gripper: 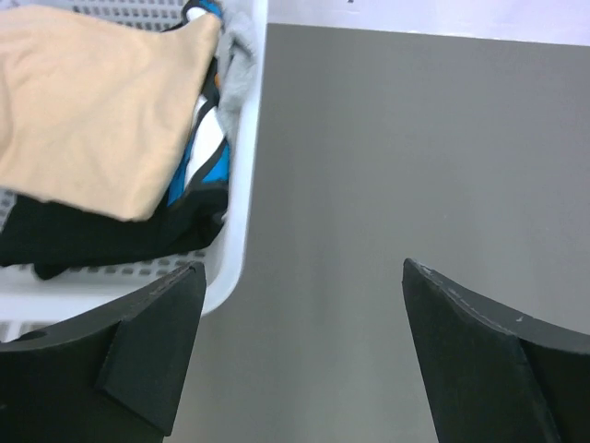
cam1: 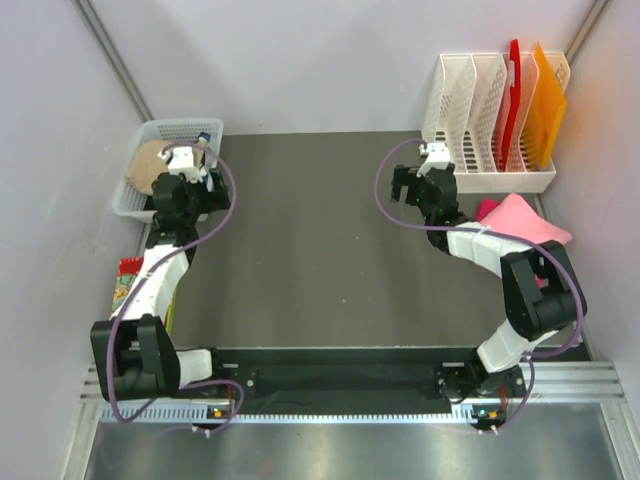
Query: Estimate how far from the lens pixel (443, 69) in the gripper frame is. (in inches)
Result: 17.7 in
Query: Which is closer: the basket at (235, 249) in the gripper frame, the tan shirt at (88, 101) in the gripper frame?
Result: the basket
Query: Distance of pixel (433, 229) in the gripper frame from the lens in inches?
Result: 14.5 in
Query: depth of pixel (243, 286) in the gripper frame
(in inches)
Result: 13.2 in
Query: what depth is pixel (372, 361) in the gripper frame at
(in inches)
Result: 12.5 in
